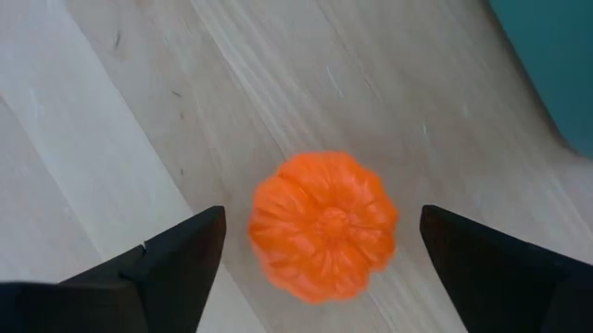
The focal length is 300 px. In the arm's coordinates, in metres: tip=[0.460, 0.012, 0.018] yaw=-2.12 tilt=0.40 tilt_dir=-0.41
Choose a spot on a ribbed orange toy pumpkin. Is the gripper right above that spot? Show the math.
Ribbed orange toy pumpkin: pixel (321, 225)
Going straight down, the gripper lands at: (326, 221)
Error right in the picture ≈ -0.003 m
Error up in the picture ≈ 0.001 m
Picture right, in the arm's axes = (cos(yaw), sin(yaw)) = (cos(-2.12), sin(-2.12)) = (-0.522, -0.853)
Picture up, in the arm's axes = (-sin(yaw), cos(yaw)) = (0.853, -0.522)
Move = error right × picture right + error up × picture up = -0.003 × (-0.522, -0.853) + 0.001 × (0.853, -0.522) = (0.002, 0.002) m
Goal = tip + move = (0.460, 0.012) + (0.002, 0.002) = (0.462, 0.014) m
Distance to move = √(0.002² + 0.002²) = 0.003 m
Lined up (within 0.02 m)? 0.003 < 0.02, so yes
